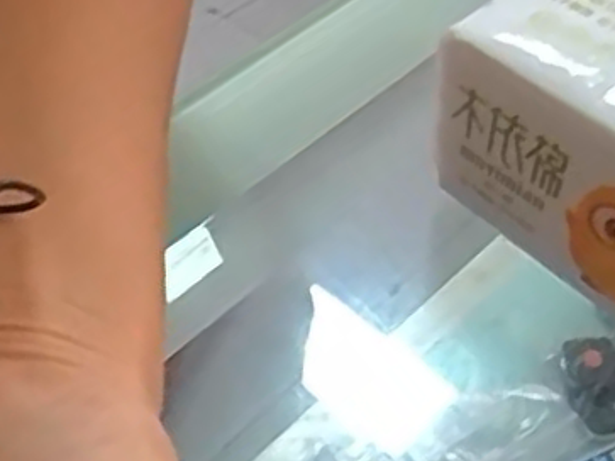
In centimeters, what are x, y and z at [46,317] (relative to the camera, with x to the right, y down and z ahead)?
(-4.7, 1.6, 19.2)

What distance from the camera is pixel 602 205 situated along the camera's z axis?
0.26 m

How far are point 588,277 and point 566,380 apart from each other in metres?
0.35

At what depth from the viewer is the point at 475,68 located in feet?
0.89

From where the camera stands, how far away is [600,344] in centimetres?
62.0

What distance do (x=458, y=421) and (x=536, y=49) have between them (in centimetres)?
36.7

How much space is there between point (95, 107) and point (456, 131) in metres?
0.11

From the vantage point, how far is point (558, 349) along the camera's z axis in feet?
2.07

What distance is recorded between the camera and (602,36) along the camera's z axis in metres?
0.26

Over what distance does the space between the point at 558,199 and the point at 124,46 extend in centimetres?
12.3

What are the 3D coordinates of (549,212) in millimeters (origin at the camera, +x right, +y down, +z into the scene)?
(71, -5, 281)

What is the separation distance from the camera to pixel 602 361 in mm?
614

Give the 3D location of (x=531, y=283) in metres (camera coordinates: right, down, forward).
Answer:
(0.154, 0.036, 0.662)

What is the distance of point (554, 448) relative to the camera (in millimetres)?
566

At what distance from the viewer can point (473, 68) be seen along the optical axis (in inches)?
10.65

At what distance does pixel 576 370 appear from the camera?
61.8cm
